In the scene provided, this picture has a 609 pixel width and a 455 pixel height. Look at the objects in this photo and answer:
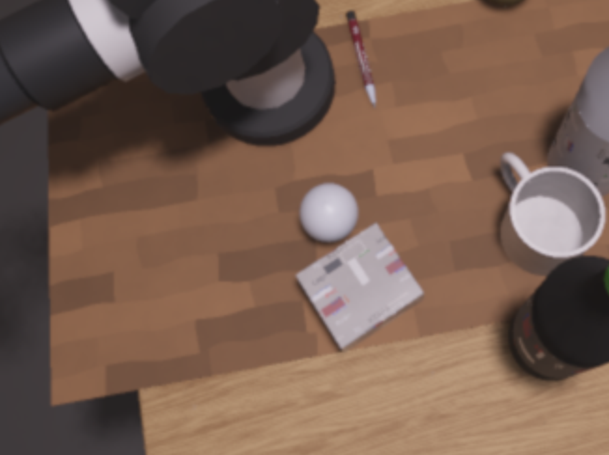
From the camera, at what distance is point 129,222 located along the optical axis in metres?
0.79

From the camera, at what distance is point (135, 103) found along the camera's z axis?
0.82 meters

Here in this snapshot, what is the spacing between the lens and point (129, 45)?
0.53m

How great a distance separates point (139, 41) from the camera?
513 millimetres

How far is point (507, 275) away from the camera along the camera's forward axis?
0.72 metres

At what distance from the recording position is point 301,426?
71.3 centimetres

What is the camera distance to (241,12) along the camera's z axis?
513 mm

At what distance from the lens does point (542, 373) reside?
64.7 cm

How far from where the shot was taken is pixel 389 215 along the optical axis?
750 mm
